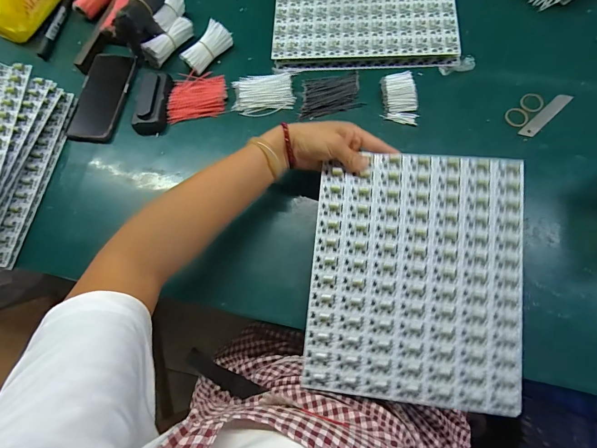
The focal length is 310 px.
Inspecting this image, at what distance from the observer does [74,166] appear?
485 millimetres

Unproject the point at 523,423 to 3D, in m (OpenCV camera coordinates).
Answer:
(0.594, 0.526, 0.831)

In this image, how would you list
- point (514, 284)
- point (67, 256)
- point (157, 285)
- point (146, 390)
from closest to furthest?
point (146, 390) < point (157, 285) < point (514, 284) < point (67, 256)

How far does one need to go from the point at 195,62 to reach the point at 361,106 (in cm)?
27.3

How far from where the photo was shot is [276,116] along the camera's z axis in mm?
495

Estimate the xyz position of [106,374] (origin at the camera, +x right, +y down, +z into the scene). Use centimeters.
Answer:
(-12.9, 10.1, 21.2)

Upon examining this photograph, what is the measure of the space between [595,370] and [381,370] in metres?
0.250

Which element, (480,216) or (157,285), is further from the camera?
(480,216)

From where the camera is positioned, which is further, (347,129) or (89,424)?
(347,129)

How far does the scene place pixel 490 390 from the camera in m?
0.355

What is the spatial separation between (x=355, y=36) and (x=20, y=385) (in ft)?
1.858

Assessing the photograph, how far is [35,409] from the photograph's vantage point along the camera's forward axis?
17.9cm

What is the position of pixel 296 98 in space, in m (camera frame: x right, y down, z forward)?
(-0.004, -0.197, 0.495)

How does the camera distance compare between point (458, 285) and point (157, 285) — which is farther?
point (458, 285)

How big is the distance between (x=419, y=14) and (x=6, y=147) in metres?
0.650

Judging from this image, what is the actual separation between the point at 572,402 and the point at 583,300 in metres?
0.456

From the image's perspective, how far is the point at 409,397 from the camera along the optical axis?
0.360 meters

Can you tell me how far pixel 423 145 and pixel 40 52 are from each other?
66.8 centimetres

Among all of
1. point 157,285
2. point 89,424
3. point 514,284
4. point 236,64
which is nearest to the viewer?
point 89,424

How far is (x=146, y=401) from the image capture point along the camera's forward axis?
257mm

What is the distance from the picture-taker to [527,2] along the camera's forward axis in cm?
51.0

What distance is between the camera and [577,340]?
375 millimetres

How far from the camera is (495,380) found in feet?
1.164
